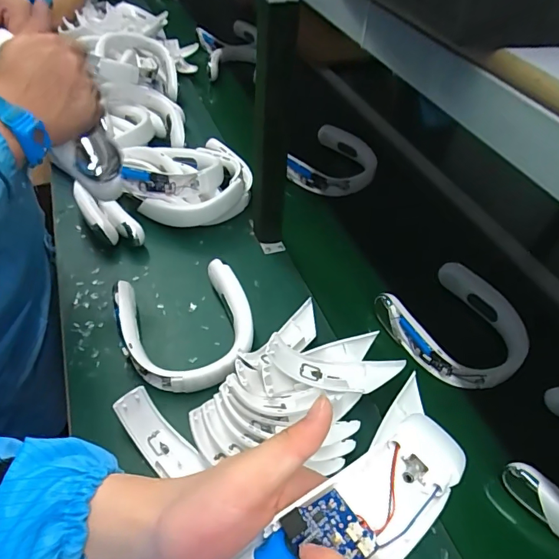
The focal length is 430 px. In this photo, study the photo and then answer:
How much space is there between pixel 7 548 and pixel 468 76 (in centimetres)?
38.4

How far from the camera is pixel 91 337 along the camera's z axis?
65.3 cm

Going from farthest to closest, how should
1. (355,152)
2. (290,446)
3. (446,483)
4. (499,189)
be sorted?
(499,189)
(355,152)
(446,483)
(290,446)

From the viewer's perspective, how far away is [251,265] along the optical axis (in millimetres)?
779

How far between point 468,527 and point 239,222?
0.619 m

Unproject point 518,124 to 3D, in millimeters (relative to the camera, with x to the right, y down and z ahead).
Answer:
(151, -98, 274)

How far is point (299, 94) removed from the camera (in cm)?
132.4

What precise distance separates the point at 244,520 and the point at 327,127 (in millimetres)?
986

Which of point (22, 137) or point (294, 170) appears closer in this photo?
point (22, 137)

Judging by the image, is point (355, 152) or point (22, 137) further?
point (355, 152)

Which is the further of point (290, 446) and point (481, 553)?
point (481, 553)

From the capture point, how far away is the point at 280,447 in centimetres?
19.6

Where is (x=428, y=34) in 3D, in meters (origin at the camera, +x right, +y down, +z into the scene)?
(0.113, -0.186, 0.330)

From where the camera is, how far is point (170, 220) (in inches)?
31.96

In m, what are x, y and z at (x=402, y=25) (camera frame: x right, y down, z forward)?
(0.103, -0.212, 0.362)

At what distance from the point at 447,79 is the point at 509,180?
188.3cm

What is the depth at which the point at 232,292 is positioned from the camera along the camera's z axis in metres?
0.661

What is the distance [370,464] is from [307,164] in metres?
0.777

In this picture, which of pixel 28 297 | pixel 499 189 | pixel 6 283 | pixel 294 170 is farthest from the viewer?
pixel 499 189

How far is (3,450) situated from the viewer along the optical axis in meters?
0.251

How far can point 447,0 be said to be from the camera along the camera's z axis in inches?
11.64

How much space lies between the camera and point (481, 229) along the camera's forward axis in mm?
863

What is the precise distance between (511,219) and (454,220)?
1.286m
